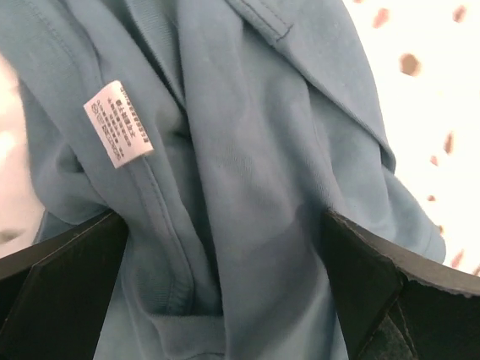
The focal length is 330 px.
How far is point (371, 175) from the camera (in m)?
0.169
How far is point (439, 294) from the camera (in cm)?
6.1
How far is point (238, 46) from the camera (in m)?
0.141
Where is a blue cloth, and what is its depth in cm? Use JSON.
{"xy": [234, 53], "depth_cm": 13.6}
